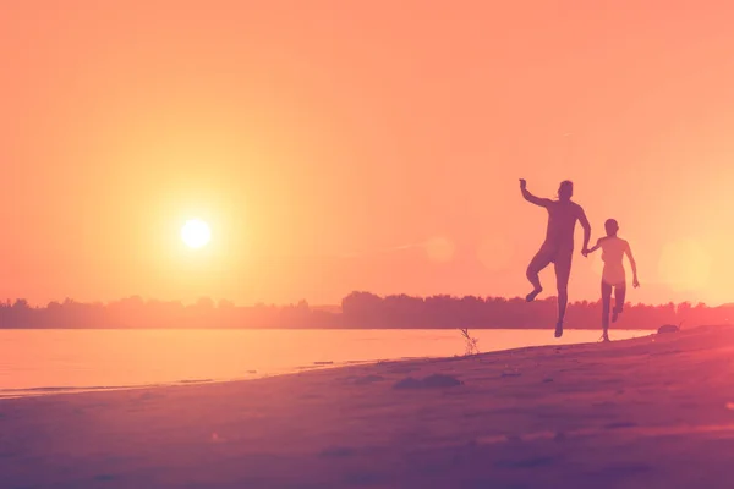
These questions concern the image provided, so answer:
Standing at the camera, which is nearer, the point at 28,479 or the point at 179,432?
the point at 28,479

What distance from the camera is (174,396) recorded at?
1812 cm

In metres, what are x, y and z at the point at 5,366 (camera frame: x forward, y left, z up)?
(49.28, 18.43, -6.21)

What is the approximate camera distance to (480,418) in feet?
37.6

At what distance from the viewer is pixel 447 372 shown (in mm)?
19109

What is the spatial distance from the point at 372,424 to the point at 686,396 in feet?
12.6

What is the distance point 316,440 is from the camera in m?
10.9

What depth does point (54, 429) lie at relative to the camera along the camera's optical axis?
45.5ft

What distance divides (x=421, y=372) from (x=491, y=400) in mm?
7012

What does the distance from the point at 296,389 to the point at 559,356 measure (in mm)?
5896

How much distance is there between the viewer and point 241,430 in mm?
12125

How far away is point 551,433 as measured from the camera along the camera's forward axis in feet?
33.0

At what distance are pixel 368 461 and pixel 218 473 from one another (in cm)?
147

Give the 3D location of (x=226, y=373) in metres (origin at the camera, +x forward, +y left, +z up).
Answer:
(38.84, 5.63, -5.19)

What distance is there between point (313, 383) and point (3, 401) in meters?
6.70

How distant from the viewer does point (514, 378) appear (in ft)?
52.4

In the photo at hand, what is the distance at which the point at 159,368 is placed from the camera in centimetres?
4775

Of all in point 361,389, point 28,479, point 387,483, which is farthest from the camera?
point 361,389

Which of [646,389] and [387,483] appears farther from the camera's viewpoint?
[646,389]

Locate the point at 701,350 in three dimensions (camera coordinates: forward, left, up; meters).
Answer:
(16.91, -5.85, -1.85)

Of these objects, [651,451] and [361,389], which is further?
[361,389]

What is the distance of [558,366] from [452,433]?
288 inches

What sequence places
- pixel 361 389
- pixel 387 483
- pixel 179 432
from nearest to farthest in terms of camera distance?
pixel 387 483 < pixel 179 432 < pixel 361 389
